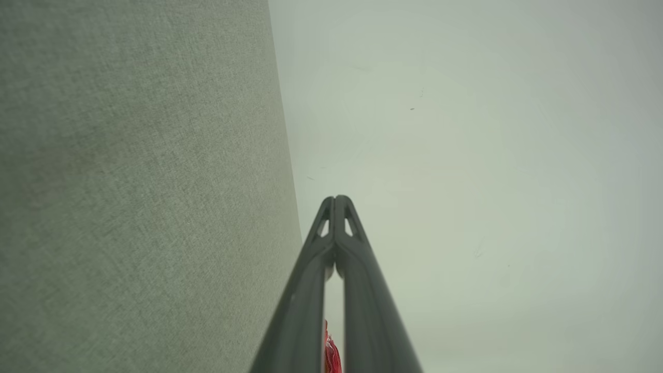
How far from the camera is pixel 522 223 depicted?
493mm

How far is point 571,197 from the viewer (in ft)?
1.542

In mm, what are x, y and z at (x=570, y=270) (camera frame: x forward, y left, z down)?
(536, -533, 163)

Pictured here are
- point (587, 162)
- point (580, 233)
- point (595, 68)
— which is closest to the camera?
point (595, 68)

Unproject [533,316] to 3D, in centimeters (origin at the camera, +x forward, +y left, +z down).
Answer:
(57.4, -47.9, 28.2)

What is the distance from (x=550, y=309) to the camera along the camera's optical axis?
1.864 feet

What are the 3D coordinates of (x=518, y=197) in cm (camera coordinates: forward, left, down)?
(47.3, -36.0, -0.1)

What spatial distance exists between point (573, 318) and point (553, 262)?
0.193 metres

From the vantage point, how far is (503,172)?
1.500 ft

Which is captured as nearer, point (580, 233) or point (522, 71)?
point (522, 71)

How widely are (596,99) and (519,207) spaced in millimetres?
220

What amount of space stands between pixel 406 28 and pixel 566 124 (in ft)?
1.061

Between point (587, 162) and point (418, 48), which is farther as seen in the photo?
point (587, 162)

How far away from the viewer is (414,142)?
1.488ft

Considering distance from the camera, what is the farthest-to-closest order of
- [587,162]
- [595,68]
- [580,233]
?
1. [580,233]
2. [587,162]
3. [595,68]

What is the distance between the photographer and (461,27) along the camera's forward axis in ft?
1.276

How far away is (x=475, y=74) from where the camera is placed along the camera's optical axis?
1.318 ft

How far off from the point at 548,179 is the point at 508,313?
330 mm

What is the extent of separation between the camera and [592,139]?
426 millimetres

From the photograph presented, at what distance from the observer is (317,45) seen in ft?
1.343

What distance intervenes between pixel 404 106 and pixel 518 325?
0.586 meters

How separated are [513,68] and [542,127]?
0.116 meters
